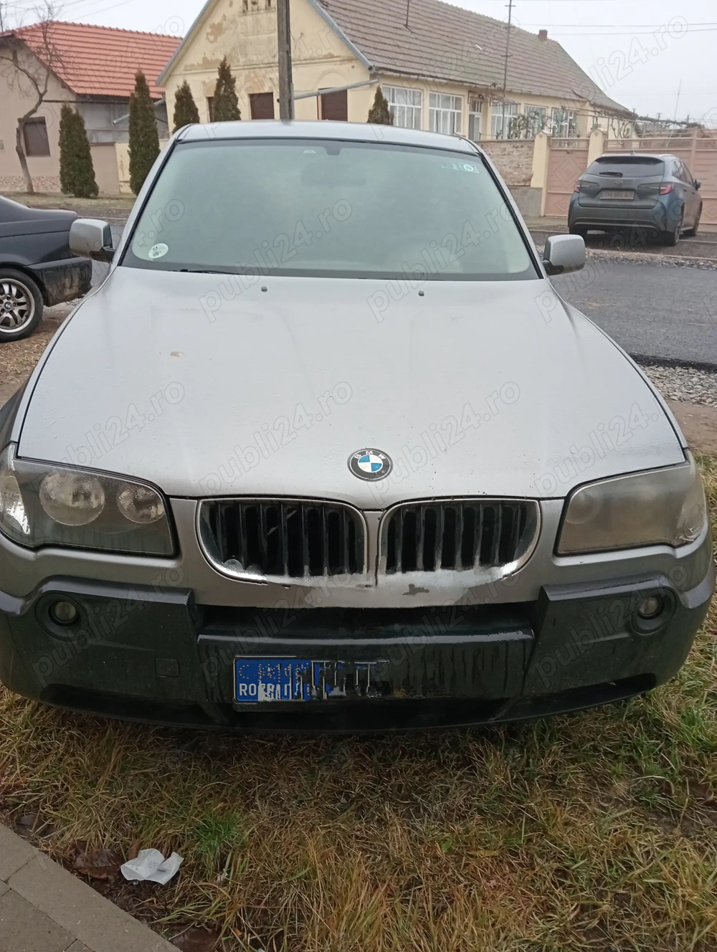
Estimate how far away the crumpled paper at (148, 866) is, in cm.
171.6
